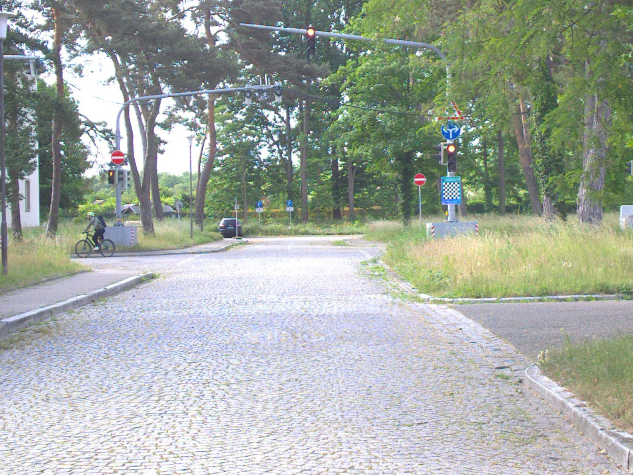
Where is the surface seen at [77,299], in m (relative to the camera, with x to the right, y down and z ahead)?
(-4.12, 1.06, 24.51)

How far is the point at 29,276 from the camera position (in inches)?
1131

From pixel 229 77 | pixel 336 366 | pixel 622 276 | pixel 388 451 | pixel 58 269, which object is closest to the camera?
pixel 388 451

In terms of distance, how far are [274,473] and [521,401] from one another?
13.0 ft

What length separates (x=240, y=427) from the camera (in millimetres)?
9969

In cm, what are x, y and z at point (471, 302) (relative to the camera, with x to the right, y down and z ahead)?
(264, 110, 2417)

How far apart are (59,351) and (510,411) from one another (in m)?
6.87

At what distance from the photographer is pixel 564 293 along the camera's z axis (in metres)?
24.0

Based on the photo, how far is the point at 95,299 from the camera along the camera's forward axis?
25536 mm

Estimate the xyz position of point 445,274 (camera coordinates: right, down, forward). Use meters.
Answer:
(2.41, 0.68, 26.43)

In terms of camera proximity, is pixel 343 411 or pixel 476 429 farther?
pixel 343 411

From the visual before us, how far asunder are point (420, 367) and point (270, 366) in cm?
148

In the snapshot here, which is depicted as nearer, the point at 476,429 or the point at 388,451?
the point at 388,451

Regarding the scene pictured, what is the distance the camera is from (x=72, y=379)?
1323 centimetres

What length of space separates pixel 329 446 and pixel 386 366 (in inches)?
190

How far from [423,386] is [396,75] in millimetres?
59181

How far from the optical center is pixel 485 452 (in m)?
9.09

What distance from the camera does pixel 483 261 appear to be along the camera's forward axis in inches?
1068

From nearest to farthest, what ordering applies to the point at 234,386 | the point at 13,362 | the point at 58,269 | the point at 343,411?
the point at 343,411 → the point at 234,386 → the point at 13,362 → the point at 58,269

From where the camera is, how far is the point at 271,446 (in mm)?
9180

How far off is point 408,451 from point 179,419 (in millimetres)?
2180

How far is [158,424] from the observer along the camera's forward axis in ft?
33.7

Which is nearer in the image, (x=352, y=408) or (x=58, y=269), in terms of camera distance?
(x=352, y=408)
